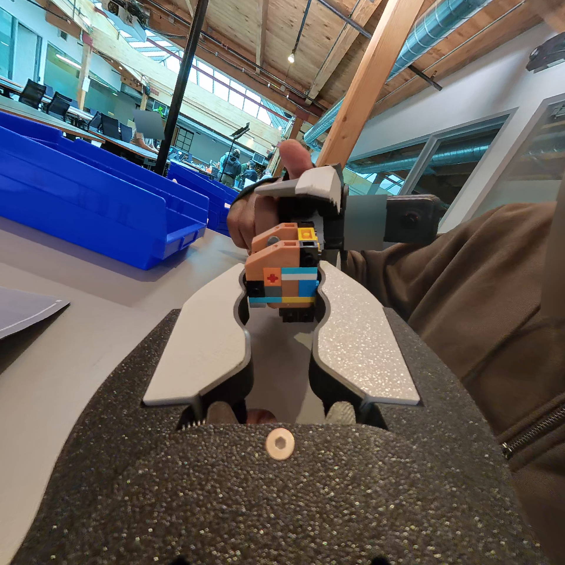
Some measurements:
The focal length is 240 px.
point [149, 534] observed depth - 39 mm
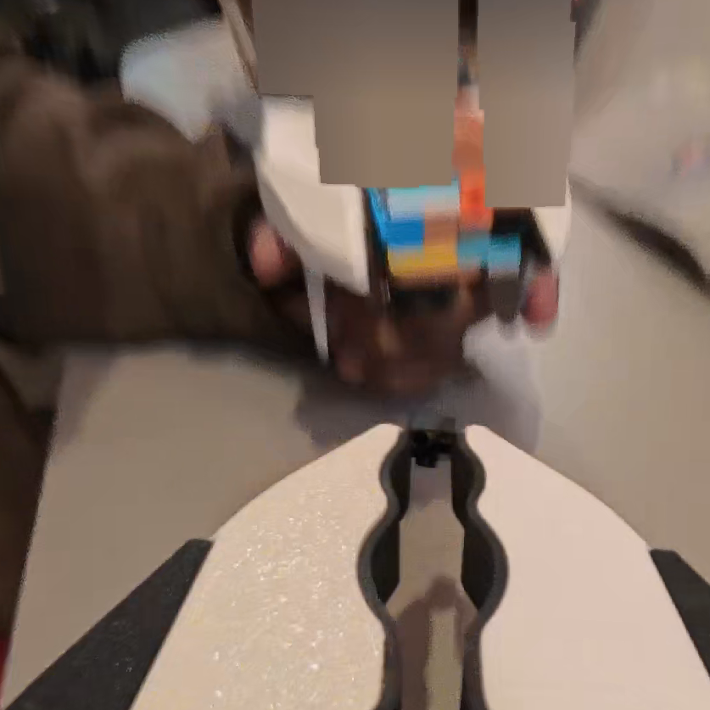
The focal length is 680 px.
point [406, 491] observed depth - 117 mm
